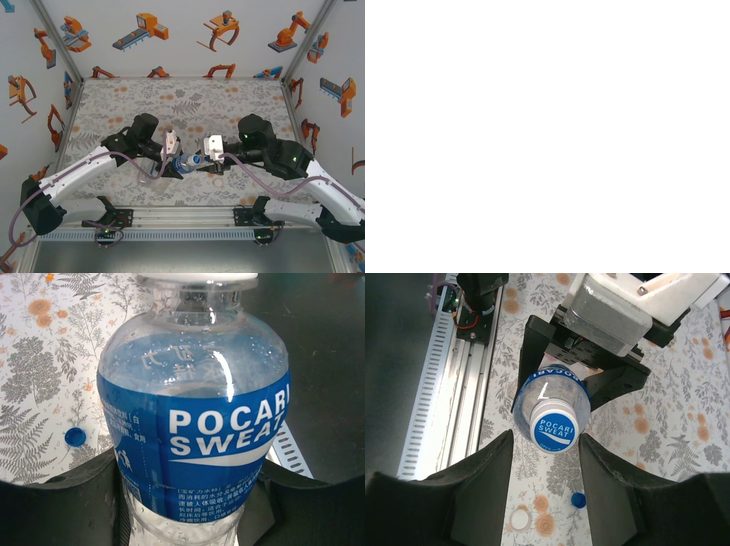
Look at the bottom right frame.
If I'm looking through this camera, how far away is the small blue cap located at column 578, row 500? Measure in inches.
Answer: 18.4
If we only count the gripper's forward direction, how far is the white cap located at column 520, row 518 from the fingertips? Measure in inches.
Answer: 1.3
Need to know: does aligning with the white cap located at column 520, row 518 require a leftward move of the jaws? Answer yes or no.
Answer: yes
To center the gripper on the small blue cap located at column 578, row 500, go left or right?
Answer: right
